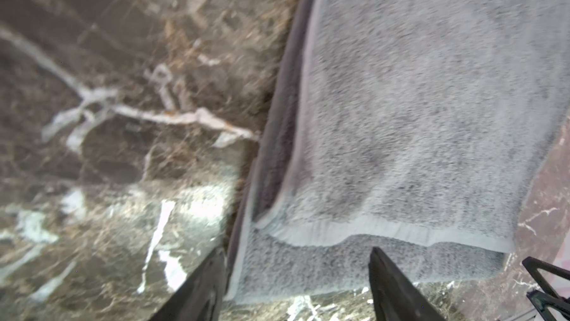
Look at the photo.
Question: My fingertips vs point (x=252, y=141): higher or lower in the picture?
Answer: lower

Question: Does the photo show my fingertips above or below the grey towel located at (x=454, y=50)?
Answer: below

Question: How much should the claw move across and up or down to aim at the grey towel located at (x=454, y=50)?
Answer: 5.0 inches right / 2.8 inches up

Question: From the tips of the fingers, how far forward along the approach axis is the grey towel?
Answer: 4.5 inches

